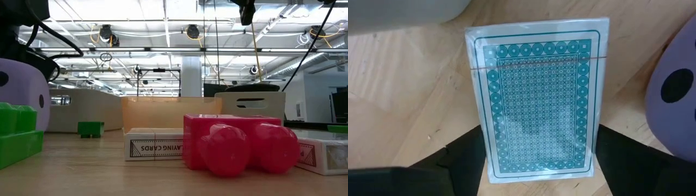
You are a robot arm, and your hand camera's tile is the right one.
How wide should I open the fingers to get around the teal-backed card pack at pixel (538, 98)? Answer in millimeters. Roughly 60 mm
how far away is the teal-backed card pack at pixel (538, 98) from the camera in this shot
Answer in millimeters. Roughly 83 mm
